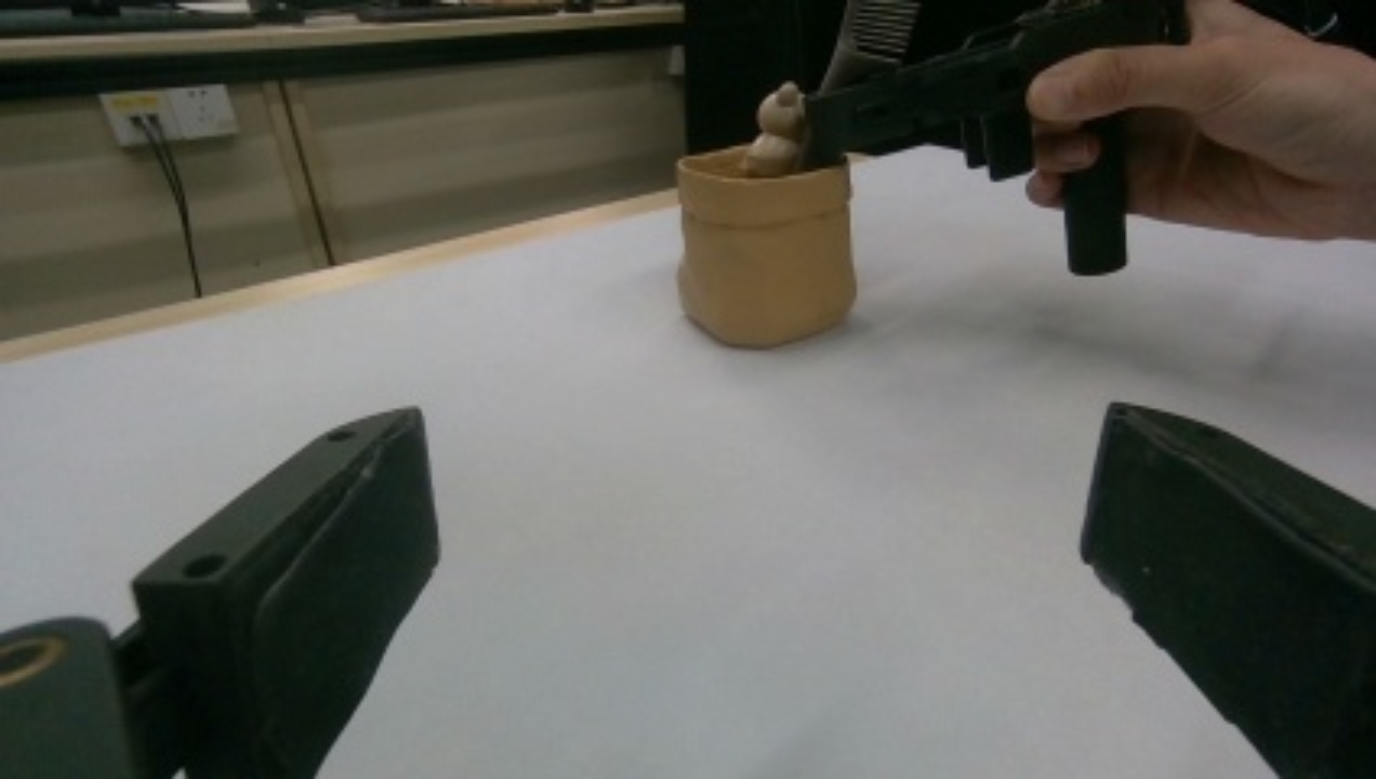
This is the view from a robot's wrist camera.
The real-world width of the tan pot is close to 74 mm.
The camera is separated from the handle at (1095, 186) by 296 mm.
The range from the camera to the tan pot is 303 mm.
